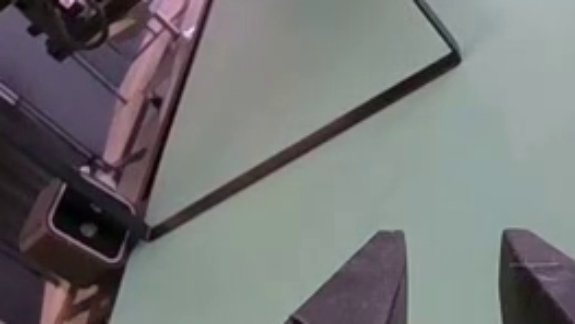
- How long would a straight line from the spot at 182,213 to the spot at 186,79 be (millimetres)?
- 180 millimetres.
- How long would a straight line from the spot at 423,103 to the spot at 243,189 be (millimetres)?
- 111 millimetres.
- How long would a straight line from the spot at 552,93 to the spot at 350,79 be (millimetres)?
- 135 millimetres.
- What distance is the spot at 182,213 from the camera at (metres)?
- 0.398 metres.
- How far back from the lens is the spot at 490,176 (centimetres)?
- 24.9 centimetres.
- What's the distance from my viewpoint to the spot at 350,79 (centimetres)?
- 37.0 centimetres.
